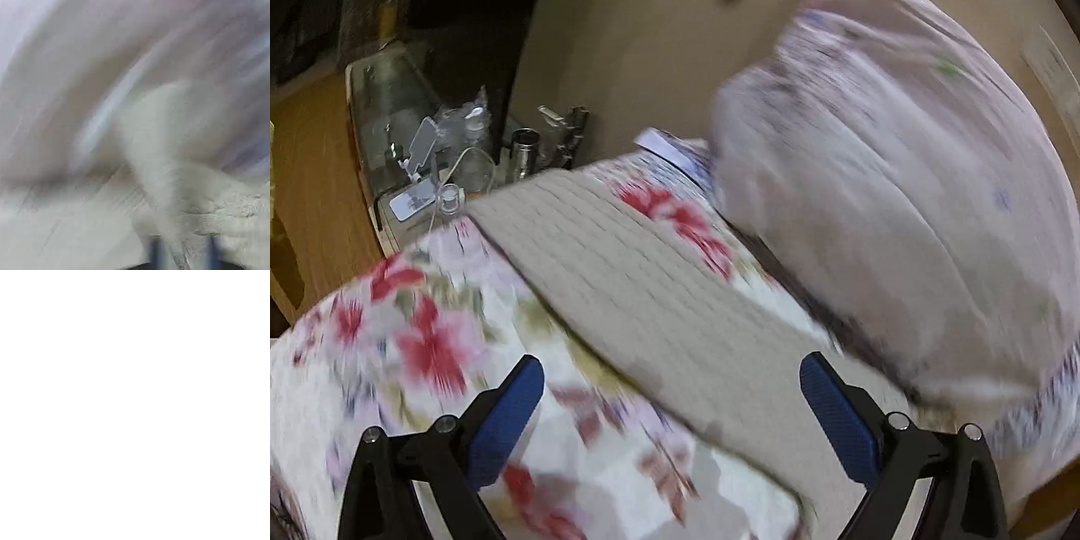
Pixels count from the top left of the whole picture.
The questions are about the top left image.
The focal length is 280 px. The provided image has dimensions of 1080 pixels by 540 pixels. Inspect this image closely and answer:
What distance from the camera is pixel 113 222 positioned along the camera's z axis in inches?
12.79

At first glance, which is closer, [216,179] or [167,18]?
[167,18]

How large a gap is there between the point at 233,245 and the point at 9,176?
38.7 centimetres

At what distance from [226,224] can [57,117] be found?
223 mm

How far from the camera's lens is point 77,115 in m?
0.321

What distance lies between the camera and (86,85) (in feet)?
0.962

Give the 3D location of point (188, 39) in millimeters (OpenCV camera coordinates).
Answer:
(44, -86, 243)

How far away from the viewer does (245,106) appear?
272mm

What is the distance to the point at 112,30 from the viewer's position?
0.835 ft

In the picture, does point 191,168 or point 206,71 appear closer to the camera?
point 206,71

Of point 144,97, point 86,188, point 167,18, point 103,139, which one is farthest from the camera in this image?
point 86,188

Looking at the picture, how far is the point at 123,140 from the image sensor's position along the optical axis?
0.305 metres

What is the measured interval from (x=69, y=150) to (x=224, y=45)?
22.9cm

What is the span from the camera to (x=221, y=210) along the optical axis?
0.883 feet

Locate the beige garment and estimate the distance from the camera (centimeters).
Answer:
(208,214), 27.2 centimeters

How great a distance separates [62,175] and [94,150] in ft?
0.369

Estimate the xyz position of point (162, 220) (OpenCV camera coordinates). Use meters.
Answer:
(0.027, 0.089, 0.286)

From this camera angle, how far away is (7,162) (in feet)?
1.417
